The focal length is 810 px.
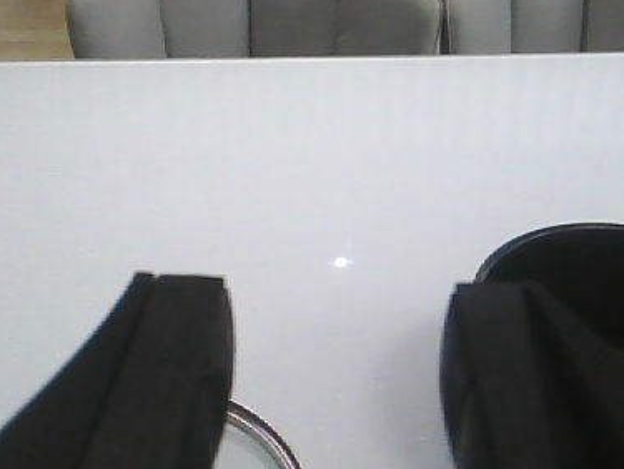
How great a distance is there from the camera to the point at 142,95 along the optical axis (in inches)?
31.51

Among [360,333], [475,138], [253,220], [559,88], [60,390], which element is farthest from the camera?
[559,88]

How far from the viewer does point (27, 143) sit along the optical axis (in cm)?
71.2

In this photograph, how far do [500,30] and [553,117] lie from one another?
1.319ft

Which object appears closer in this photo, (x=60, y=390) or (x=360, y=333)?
(x=60, y=390)

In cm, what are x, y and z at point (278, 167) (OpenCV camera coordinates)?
(-2.8, -5.7, 68.8)

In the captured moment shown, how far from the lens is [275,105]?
78.6 cm

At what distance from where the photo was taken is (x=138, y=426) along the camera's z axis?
8.6 cm

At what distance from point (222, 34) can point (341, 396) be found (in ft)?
2.559

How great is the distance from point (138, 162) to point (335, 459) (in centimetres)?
34.8

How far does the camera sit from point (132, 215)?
2.040ft

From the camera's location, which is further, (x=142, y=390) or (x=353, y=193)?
(x=353, y=193)

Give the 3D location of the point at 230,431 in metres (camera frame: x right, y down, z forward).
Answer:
(-0.042, 0.102, 0.446)

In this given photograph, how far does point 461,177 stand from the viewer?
677mm

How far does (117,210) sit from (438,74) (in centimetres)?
39.5

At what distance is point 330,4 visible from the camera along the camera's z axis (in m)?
1.117

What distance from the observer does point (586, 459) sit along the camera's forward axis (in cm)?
8.5

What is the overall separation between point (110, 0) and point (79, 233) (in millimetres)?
515

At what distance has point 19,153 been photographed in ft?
2.291

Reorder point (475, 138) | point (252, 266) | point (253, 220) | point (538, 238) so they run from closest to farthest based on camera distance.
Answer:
point (538, 238)
point (252, 266)
point (253, 220)
point (475, 138)

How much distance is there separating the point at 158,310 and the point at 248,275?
1.499ft

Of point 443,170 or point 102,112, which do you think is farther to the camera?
point 102,112

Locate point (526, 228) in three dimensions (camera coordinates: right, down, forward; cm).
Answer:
(16.2, -0.4, 61.3)
